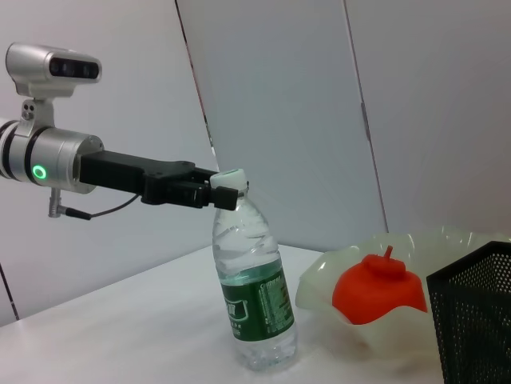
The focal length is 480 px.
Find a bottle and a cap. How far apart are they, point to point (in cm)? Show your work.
Bottle: at (245, 248), depth ≈ 42.3 cm
Cap: at (233, 179), depth ≈ 43.1 cm
Offset across the image ≈ 6.2 cm
Depth offset = 43.1 - 42.3 = 0.8 cm
Distance = √(offset across the image² + depth offset²) = √(6.2² + 0.8²) = 6.3 cm
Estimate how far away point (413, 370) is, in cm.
39.9
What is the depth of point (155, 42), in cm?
89.2
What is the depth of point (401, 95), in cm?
54.8
